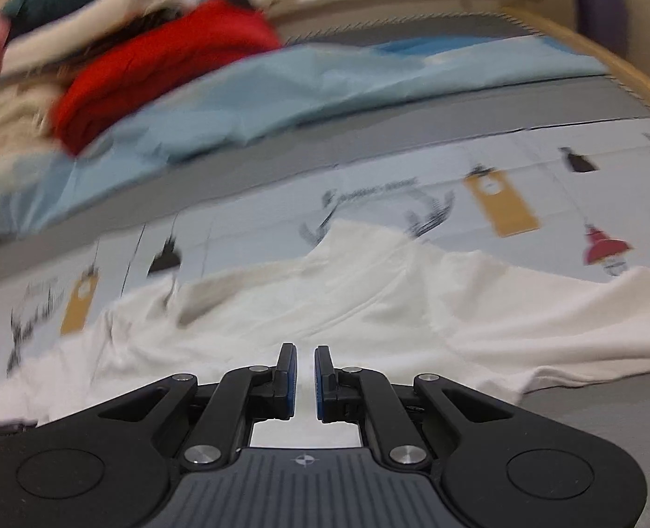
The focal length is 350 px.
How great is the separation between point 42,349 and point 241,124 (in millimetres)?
525

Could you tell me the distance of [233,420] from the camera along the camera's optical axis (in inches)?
2.66

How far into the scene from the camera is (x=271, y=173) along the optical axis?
1.713ft

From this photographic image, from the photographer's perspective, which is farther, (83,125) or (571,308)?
(83,125)

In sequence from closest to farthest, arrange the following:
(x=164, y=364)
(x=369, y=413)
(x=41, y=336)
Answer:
(x=369, y=413)
(x=164, y=364)
(x=41, y=336)

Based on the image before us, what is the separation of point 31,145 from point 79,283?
50.7cm

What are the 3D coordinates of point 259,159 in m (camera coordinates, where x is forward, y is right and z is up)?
(0.559, -0.108, 0.175)

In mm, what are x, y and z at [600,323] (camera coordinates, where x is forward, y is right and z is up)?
(259, 270, -56)

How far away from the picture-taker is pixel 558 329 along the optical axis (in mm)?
271

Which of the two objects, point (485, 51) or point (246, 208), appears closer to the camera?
point (246, 208)

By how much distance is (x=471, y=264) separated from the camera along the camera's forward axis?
34.0 cm

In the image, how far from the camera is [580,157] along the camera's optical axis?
397 millimetres

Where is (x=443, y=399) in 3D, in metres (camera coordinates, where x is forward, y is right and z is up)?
(0.077, 0.029, -0.032)

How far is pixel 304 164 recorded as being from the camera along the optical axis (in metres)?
0.517

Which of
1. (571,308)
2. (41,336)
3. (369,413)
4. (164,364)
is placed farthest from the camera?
(41,336)

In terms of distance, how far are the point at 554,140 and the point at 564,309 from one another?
30.3cm

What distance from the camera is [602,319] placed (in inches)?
10.27

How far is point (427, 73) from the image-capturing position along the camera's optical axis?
22.99 inches

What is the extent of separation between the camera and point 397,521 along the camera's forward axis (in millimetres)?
41

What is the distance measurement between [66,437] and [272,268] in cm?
35.3

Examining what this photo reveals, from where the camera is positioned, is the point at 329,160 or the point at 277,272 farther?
the point at 329,160

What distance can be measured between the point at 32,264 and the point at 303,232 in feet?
2.071

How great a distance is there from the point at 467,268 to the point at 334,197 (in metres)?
0.197
